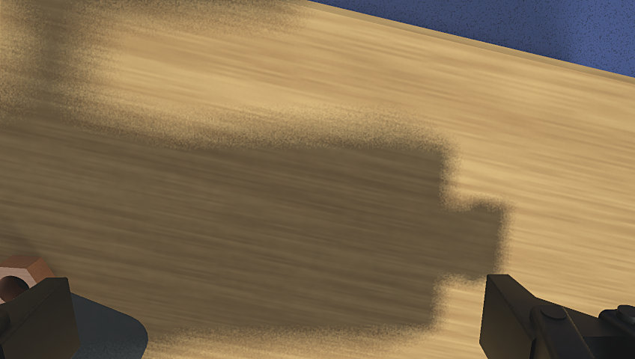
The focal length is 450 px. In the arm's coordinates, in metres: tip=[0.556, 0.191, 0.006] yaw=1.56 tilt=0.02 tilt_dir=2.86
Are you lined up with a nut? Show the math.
Nut: at (23, 270)
Where the gripper would land: (287, 248)
Error right in the image: about -0.081 m
Error up in the image: about -0.003 m
Image right, in the arm's axes = (cos(yaw), sin(yaw)) = (cos(1.56), sin(1.56)) = (0.011, 1.000)
Image up, in the arm's axes = (-sin(yaw), cos(yaw)) = (-1.000, 0.011)
Move = error right * image right + error up * image up = -0.081 * (0.011, 1.000) + (-0.003) * (-1.000, 0.011) = (0.002, -0.081) m
New position = tip + move = (0.556, 0.191) + (0.002, -0.081) = (0.558, 0.110) m
Distance to move = sqrt(0.002^2 + (-0.081)^2) = 0.081 m
Lined up (within 0.02 m)? 0.081 >= 0.02, so no
